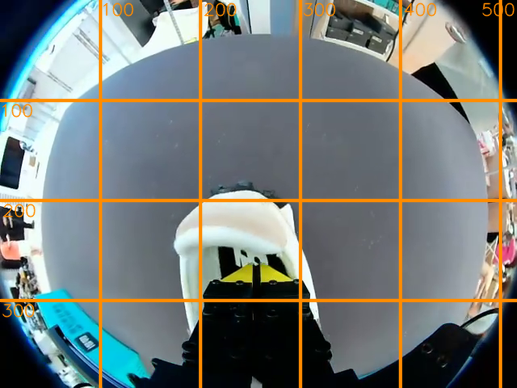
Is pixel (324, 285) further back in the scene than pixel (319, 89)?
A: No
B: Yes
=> A
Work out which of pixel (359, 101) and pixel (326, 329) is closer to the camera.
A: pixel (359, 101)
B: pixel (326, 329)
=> B
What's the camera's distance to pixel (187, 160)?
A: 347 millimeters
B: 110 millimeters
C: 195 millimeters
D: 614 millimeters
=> C
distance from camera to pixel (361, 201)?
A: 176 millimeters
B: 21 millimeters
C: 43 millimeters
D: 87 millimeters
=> A
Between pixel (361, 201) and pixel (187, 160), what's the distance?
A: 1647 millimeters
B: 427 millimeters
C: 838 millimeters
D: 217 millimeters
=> D
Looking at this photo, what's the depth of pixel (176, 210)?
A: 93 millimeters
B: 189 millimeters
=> B
